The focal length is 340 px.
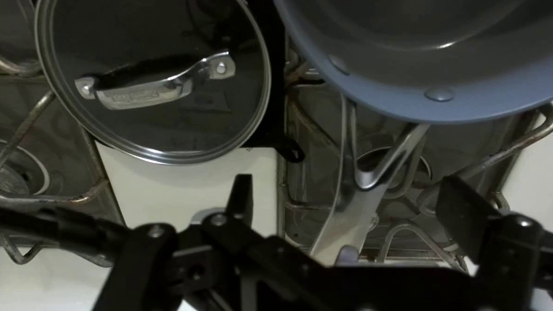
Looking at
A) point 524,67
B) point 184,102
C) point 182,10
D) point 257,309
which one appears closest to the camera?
point 257,309

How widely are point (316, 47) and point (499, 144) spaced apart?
0.750ft

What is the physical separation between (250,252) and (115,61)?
0.220 m

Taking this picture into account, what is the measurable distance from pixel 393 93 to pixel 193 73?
13.5cm

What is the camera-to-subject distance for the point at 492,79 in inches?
6.76

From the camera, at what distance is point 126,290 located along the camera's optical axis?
0.087 meters

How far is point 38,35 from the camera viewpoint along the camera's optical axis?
24.9cm

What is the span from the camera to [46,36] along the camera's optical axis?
0.819 feet

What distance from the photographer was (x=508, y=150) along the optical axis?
0.267 m

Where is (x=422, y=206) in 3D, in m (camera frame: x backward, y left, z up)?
(-0.337, -0.145, -0.051)

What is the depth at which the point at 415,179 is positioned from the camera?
325 millimetres

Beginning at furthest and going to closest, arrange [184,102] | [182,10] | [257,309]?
[184,102] → [182,10] → [257,309]

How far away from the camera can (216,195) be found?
357 mm

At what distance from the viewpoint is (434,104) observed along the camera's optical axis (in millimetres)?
166

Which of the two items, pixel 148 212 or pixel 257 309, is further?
pixel 148 212

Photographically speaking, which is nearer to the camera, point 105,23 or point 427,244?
point 105,23

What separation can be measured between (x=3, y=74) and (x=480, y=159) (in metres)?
0.397

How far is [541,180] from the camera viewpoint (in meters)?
0.313

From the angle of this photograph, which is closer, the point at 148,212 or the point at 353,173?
the point at 353,173

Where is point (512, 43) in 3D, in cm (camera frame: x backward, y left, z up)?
(-18.3, -12.8, 6.1)

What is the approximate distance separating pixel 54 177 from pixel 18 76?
112mm

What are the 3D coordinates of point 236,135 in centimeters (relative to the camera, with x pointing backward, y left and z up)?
(-29.1, 3.3, 1.7)

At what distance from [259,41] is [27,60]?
18.8 cm
